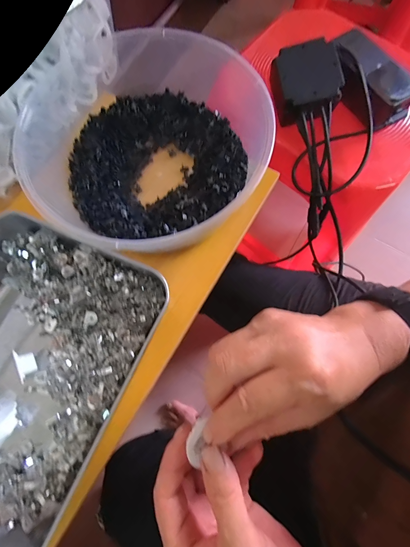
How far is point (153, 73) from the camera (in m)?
0.26
